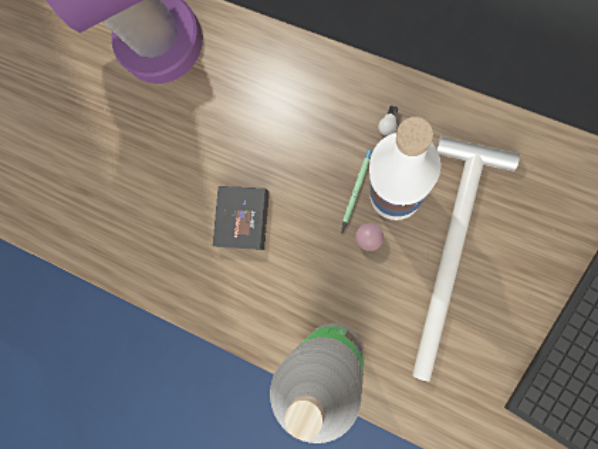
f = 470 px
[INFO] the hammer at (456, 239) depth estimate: 64 cm
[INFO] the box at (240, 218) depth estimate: 69 cm
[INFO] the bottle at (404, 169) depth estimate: 45 cm
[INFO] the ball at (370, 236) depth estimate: 65 cm
